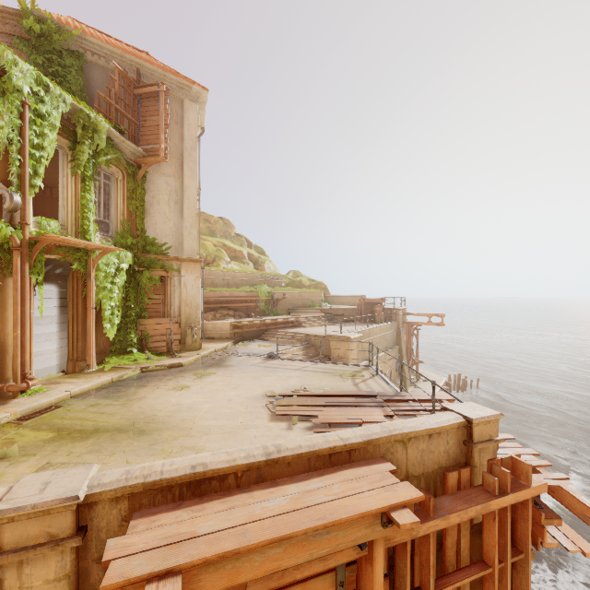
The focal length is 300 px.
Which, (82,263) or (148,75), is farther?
(148,75)

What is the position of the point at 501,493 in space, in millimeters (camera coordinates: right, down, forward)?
(2727, 2617, 3887)

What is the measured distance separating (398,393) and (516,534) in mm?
4267

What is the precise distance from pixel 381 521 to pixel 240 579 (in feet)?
4.56

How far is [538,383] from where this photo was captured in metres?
35.8

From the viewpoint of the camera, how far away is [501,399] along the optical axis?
30047 mm

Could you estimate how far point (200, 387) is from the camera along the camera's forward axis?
9.26 meters

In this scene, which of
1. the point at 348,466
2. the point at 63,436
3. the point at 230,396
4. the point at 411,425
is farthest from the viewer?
the point at 230,396

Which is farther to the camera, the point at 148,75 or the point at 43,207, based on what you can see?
the point at 43,207

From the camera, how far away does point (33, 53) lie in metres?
10.7

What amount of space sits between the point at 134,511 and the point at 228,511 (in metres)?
0.86

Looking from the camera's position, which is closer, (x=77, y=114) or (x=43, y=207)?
(x=77, y=114)

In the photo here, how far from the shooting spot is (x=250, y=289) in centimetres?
2289

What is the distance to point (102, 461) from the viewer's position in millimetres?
5164

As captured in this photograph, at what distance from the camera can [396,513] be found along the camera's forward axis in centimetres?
274

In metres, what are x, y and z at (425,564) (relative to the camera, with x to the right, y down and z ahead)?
(1.57, 3.25, 3.56)

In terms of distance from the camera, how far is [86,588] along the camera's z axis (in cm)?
267

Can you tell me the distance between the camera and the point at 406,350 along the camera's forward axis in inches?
1036

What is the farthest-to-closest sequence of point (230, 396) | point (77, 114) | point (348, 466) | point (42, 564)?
point (77, 114)
point (230, 396)
point (348, 466)
point (42, 564)

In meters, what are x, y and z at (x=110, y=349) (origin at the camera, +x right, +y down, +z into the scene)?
(-7.65, 2.27, 12.20)

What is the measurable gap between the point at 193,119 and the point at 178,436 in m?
14.7

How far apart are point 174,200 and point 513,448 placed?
15.1 meters

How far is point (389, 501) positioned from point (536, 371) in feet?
169
